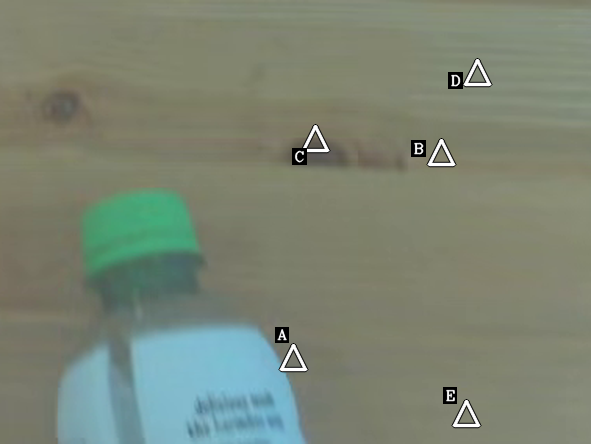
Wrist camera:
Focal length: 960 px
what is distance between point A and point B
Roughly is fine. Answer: 8 centimeters
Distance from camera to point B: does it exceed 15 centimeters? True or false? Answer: True
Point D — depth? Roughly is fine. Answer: 31 centimeters
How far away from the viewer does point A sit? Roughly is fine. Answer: 28 centimeters
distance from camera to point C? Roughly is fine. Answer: 30 centimeters
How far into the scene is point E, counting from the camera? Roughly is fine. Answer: 28 centimeters
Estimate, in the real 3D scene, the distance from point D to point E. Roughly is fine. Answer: 11 centimeters
